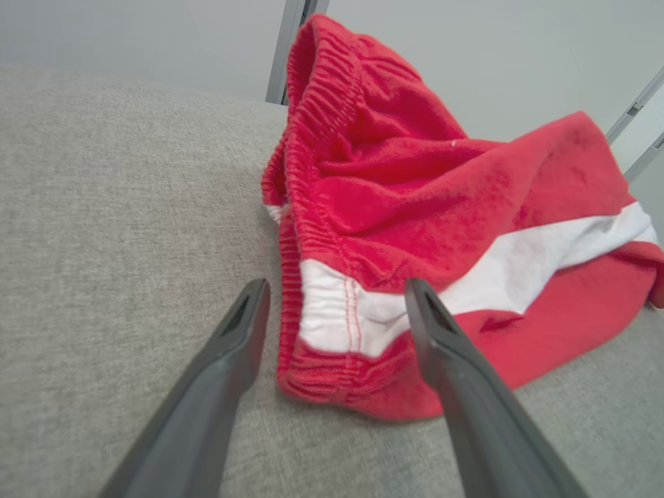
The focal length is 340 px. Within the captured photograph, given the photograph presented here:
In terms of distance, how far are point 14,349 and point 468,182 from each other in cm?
14.4

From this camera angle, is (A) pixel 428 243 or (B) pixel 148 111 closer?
(A) pixel 428 243

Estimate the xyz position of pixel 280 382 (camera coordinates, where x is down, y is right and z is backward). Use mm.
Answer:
(37, -14, -96)

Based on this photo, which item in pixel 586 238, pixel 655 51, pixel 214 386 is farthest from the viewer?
pixel 655 51

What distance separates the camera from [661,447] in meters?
0.154

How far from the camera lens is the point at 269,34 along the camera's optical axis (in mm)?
487

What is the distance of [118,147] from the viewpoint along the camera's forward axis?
0.163m

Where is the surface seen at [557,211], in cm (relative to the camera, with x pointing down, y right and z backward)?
(-1.7, 10.4, -15.3)

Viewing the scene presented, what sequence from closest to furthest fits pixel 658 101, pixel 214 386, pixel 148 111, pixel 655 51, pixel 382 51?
pixel 214 386
pixel 382 51
pixel 148 111
pixel 655 51
pixel 658 101

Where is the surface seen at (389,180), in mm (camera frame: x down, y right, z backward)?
(-26, 21, -128)

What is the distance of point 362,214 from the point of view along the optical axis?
0.117 metres

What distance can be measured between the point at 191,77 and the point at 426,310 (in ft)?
1.754

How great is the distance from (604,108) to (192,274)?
1.167 m

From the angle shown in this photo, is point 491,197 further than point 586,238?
No

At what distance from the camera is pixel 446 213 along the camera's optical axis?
0.121 meters

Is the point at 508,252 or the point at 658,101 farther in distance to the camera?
the point at 658,101

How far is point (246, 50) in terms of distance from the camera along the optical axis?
491 millimetres

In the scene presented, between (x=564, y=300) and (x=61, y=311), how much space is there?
0.207 m

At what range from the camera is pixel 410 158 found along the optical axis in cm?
12.6

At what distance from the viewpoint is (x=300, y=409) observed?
105mm

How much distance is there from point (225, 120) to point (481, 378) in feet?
0.725

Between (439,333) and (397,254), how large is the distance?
0.121 ft

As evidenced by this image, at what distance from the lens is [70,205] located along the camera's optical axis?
0.420 ft
